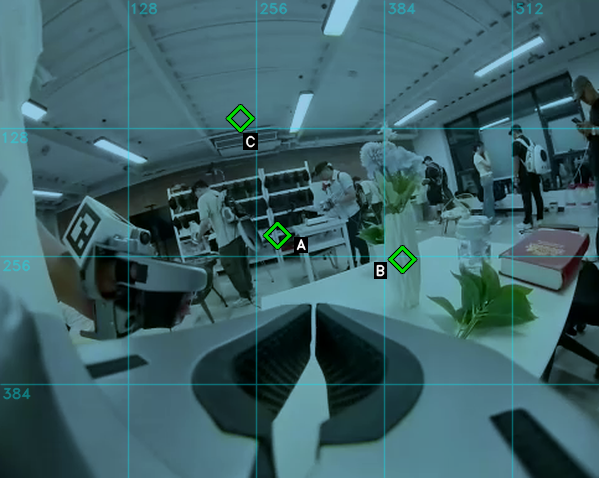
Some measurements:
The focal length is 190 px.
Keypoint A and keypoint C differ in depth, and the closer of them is keypoint C.
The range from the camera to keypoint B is 1.1 feet.
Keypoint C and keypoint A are 8.1 feet apart.
